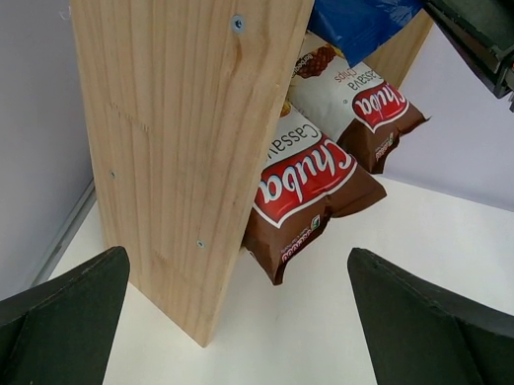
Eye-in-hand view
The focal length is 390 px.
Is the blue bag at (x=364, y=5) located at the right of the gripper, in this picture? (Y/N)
Y
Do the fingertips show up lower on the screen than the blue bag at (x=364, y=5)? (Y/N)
Y.
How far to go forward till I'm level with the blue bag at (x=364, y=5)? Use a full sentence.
The approach-axis offset between the TCP and the blue bag at (x=364, y=5) is 148 millimetres.
